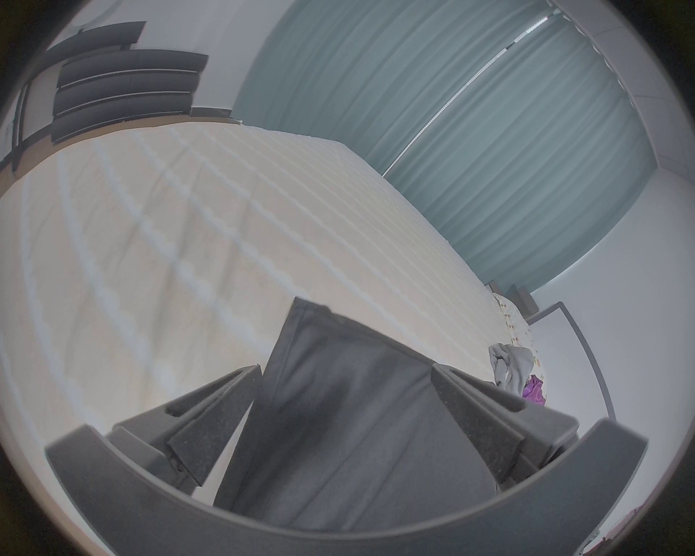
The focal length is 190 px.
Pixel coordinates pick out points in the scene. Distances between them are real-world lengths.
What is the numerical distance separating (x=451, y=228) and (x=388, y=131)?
864 mm

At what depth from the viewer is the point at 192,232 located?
0.18m

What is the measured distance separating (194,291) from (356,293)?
211 millimetres

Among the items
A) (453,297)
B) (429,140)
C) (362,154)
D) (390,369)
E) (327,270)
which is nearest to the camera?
(390,369)

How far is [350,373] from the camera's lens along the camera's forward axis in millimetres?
194

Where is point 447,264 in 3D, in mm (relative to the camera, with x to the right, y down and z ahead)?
(432, -60, 746)

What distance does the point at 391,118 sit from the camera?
104.5 centimetres

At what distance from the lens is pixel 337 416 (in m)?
0.16

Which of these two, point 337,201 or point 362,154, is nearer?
point 337,201

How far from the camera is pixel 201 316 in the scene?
0.14 metres

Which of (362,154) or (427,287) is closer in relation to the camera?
(427,287)

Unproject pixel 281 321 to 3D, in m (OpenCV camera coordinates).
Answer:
(-0.069, 0.047, 0.191)

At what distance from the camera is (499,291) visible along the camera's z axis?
1352 mm

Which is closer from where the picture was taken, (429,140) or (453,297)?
(453,297)

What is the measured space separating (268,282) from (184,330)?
0.10 m

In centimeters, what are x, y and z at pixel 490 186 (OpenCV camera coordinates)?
(103.0, -65.3, 105.8)

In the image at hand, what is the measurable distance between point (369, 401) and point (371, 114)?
158.0 centimetres

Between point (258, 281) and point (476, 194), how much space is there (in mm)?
1519

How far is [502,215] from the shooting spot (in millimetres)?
1120

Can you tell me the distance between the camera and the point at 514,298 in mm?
1358

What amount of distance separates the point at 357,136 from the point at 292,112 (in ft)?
2.04

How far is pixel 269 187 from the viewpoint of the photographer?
1.022 feet

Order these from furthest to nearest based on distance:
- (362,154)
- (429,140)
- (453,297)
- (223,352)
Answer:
(362,154)
(429,140)
(453,297)
(223,352)
